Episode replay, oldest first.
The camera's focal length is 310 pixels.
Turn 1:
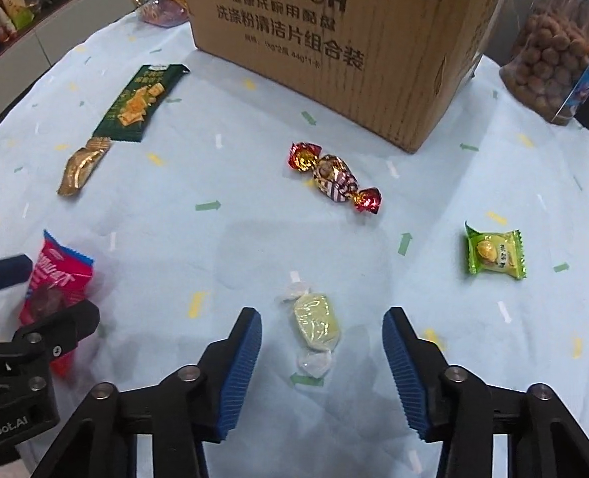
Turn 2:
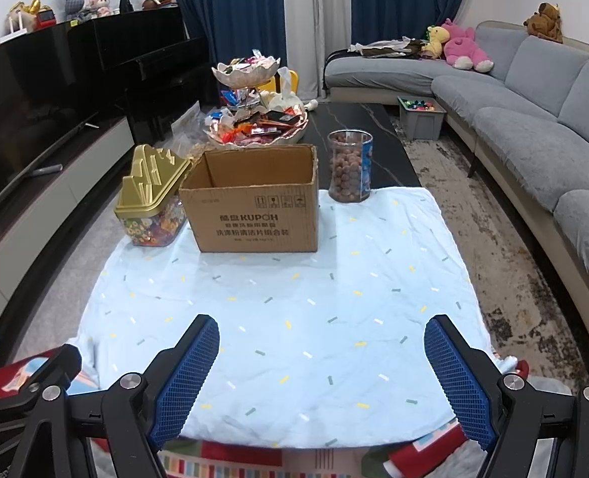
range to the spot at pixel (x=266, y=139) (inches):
30
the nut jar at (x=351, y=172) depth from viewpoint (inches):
25
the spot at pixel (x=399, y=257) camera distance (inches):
21
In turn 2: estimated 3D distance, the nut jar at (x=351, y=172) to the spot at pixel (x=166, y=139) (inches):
83
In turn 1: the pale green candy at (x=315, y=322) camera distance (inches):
5
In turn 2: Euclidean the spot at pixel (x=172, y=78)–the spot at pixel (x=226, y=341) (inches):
85
